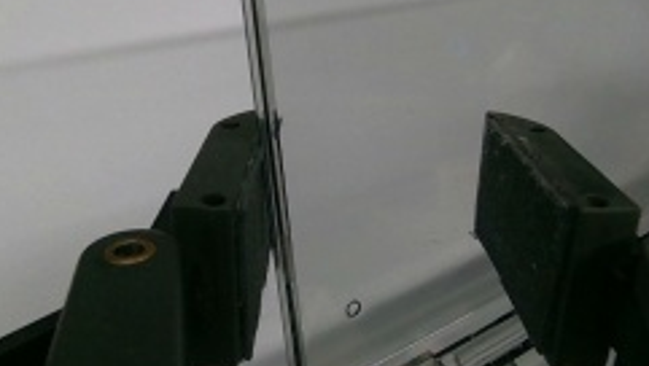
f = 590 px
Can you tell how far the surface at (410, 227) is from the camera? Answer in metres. 0.125 metres.
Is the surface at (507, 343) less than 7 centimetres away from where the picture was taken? No.
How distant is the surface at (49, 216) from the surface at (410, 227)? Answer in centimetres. 10.0 centimetres.
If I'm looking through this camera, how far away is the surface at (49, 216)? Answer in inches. 6.3 inches.
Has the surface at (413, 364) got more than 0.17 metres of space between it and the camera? No.
